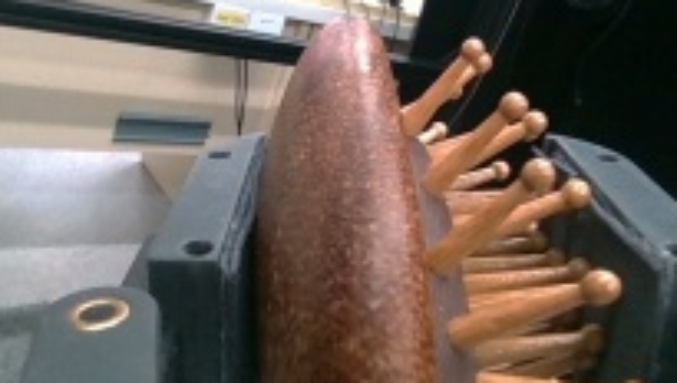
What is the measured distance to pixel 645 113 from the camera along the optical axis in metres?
1.362

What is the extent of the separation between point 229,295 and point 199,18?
4.442 ft

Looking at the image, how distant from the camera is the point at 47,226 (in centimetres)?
172.2

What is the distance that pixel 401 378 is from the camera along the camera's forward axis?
0.064 meters

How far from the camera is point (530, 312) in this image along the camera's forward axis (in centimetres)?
8.5

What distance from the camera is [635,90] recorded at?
1376 mm

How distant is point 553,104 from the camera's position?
4.892 feet

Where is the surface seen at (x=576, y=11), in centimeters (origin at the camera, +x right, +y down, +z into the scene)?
(47.2, -35.9, 140.9)

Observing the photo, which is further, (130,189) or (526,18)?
(130,189)

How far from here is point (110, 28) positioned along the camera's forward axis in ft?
3.237

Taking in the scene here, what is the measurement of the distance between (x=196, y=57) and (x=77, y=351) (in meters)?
1.451

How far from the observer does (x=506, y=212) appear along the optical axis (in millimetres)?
90

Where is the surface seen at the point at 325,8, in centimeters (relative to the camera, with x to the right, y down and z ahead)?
(-2.8, -39.6, 152.6)

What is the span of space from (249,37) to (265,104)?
1.624 feet

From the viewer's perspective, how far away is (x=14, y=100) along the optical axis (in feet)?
4.302

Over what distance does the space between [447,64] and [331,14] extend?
296mm

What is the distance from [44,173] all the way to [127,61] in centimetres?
68.8

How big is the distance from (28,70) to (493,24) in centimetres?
88.2

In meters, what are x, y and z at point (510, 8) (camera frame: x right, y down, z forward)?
(0.330, -0.353, 1.363)
